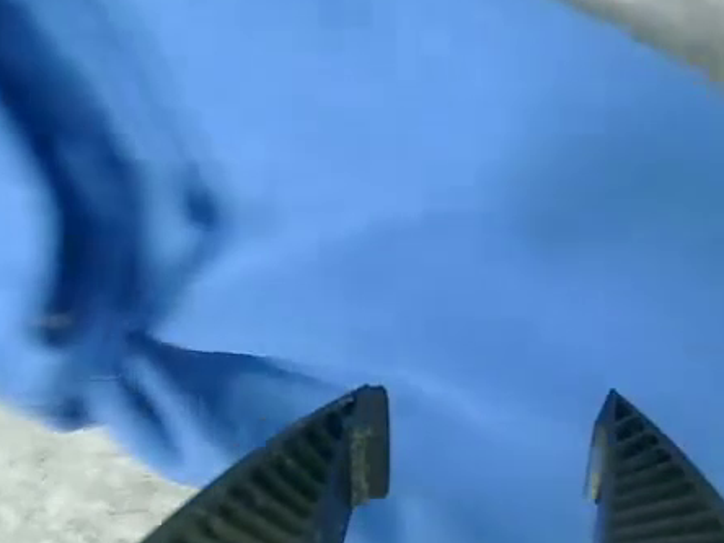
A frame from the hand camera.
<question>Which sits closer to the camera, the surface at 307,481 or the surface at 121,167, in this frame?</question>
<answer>The surface at 307,481</answer>
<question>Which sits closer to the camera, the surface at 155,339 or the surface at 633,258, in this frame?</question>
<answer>The surface at 633,258</answer>
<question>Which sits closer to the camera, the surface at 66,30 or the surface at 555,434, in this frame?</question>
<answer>The surface at 66,30</answer>
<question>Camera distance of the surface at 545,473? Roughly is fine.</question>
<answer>20 centimetres</answer>
